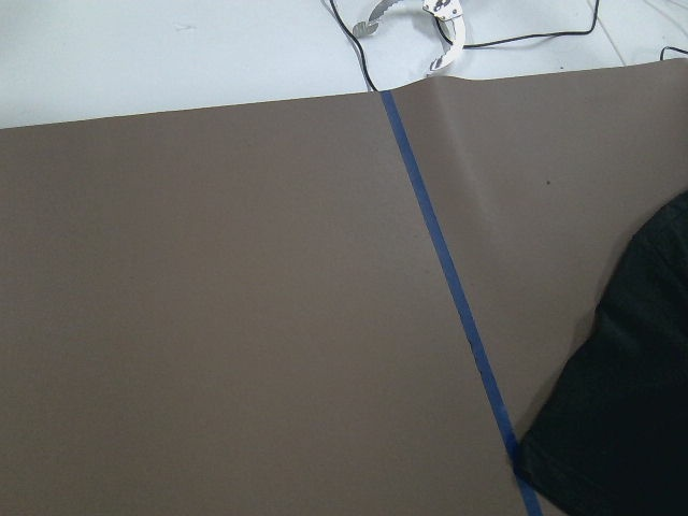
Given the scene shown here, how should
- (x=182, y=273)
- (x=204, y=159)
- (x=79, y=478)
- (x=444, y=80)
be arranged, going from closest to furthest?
(x=79, y=478)
(x=182, y=273)
(x=204, y=159)
(x=444, y=80)

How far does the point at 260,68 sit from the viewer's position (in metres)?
0.565

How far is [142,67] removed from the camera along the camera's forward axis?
535 millimetres

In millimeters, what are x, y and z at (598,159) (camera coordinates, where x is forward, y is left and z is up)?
(462, -235, 94)

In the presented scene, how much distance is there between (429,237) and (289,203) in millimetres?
114

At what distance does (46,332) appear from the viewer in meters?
0.322

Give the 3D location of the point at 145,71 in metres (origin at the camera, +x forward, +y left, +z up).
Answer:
(0.533, 0.212, 0.202)

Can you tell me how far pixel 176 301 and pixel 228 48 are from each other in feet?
1.144

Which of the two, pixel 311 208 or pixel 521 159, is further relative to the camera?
pixel 521 159

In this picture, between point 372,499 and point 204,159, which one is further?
point 204,159

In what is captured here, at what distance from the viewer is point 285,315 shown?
1.162ft

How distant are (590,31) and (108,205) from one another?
0.671 meters

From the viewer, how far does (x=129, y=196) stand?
1.204 feet

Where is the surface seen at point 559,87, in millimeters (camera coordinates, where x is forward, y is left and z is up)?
(487, -209, 169)

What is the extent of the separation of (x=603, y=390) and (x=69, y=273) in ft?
1.287

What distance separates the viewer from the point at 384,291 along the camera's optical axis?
1.227 ft

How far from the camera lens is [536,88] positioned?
0.481 meters

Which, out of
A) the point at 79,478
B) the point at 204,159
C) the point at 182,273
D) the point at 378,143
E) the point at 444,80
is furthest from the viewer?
the point at 444,80

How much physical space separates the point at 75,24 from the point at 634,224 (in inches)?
23.70

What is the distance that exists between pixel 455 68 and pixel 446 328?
1.271ft

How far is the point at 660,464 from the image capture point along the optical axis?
35.9 cm

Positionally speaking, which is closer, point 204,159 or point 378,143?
point 204,159

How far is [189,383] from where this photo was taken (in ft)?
1.069
